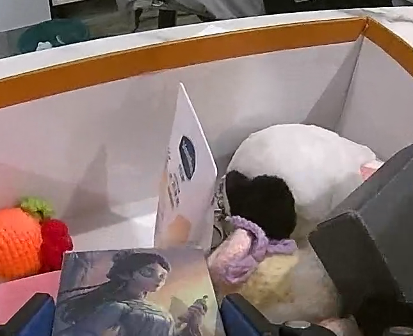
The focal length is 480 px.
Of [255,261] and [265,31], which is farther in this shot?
[265,31]

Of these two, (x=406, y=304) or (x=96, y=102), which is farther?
(x=96, y=102)

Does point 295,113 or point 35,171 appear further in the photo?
point 295,113

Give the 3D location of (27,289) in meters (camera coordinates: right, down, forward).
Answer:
(-0.092, 0.063, 0.229)

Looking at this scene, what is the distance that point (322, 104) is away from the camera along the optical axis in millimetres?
317

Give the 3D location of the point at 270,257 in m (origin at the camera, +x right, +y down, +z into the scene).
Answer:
(0.029, 0.040, 0.209)

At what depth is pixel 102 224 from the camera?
0.290 metres

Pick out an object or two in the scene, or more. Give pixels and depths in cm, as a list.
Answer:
- small illustrated box (141, 332): 12.7 cm
- orange-rimmed storage box (116, 63): 22.7 cm
- white tube (184, 172): 21.8 cm

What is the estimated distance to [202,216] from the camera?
20.5cm

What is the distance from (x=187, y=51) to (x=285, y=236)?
104 mm

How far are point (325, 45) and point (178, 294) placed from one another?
198 mm

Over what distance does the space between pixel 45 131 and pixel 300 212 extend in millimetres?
134

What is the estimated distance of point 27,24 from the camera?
1744mm

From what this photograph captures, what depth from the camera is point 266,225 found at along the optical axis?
22.4 centimetres

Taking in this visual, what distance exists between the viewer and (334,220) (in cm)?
17.0

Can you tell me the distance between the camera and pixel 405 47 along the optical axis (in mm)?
261

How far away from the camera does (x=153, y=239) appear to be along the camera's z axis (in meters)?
0.288

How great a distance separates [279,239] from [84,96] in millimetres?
117
